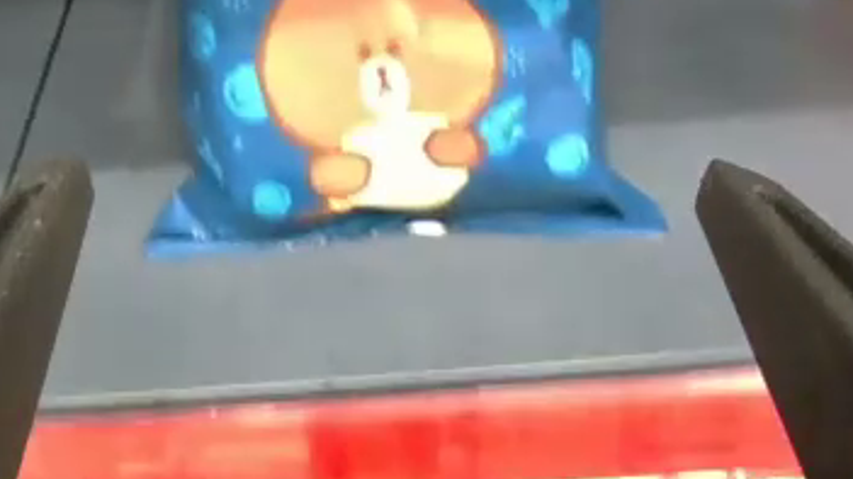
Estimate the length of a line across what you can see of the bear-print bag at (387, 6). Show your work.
Physical size ~ 15.6 cm
Edge pixels: (183, 10), (598, 2)
Apparent size = sqrt((598 - 183)**2 + (10 - 2)**2) = 415 px
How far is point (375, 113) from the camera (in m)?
0.283
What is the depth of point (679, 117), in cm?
37.1
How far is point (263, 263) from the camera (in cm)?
32.6
